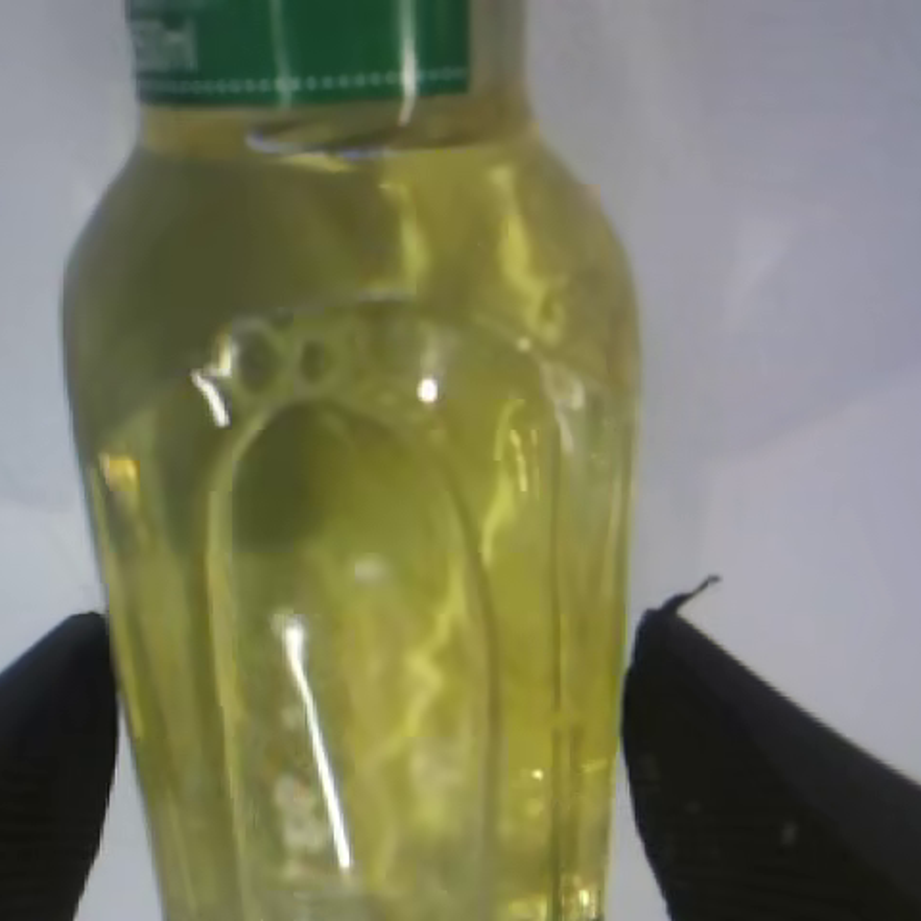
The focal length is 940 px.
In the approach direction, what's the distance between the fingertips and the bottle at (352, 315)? 26 mm more.
